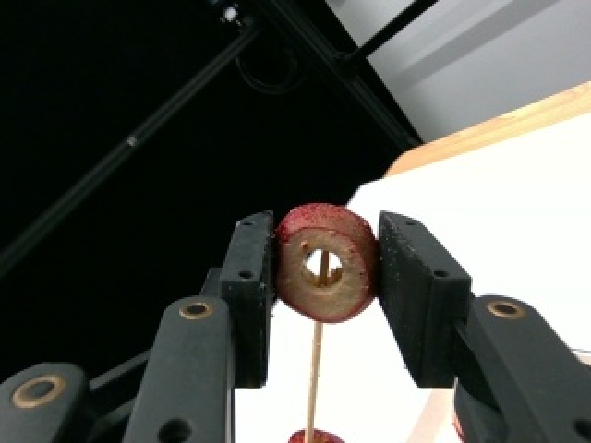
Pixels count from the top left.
How far is the surface at (x=74, y=63) away from the surface at (x=167, y=139)? (Unit: m)
about 0.34 meters
Depth to the surface at (x=536, y=301), please. (Unit: m)
about 0.25 meters
Guess how far the surface at (x=96, y=78) is from the lens. (Unit: m)
about 1.22 meters
Which is nearest the camera out of the surface at (x=74, y=63) and the surface at (x=362, y=179)?
the surface at (x=74, y=63)
i need the depth for the surface at (x=96, y=111)
(Unit: m)
about 1.21 meters
What is the distance between the camera and the surface at (x=261, y=23)? (Unit: m)
about 1.44 meters
Distance from the surface at (x=96, y=111) to the surface at (x=536, y=301)? (Unit: m)
about 1.27 meters
What is the true 3D distance from the surface at (x=261, y=23) to the surface at (x=96, y=78)? (Unit: m)
about 0.60 meters
